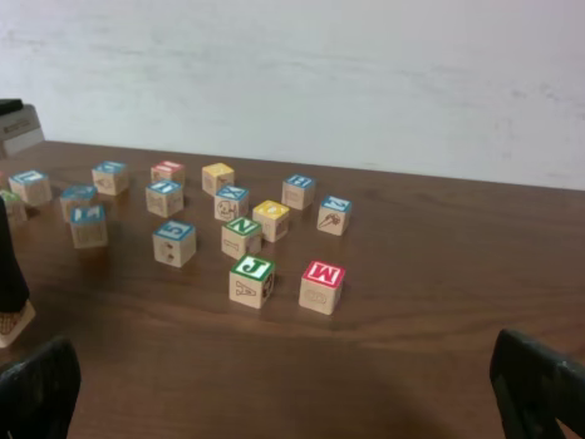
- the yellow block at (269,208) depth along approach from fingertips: 0.33 m
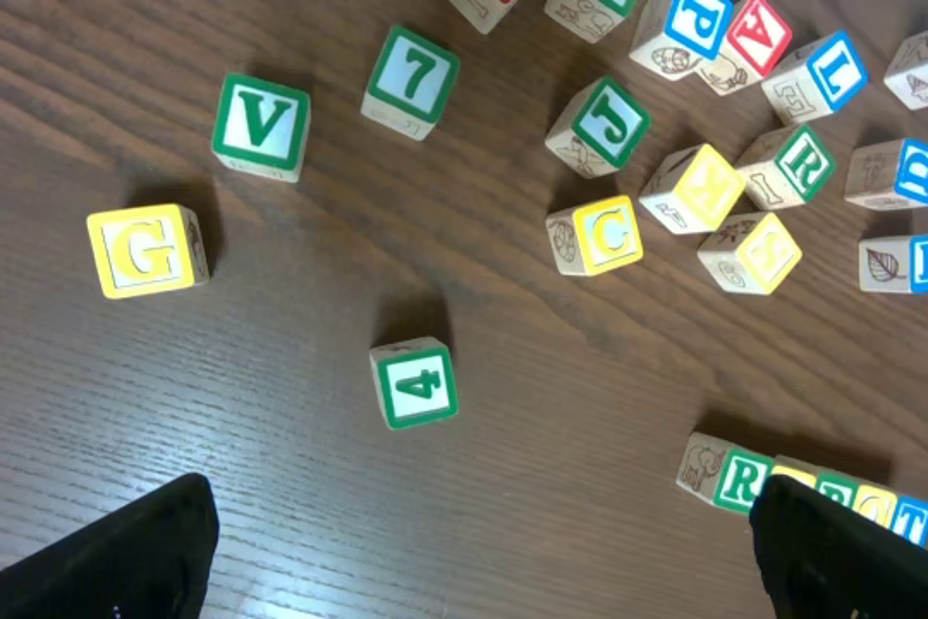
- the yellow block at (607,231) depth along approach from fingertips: 0.17 m
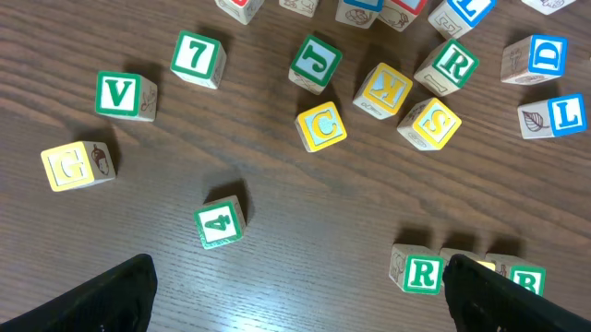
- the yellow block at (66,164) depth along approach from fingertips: 0.12 m
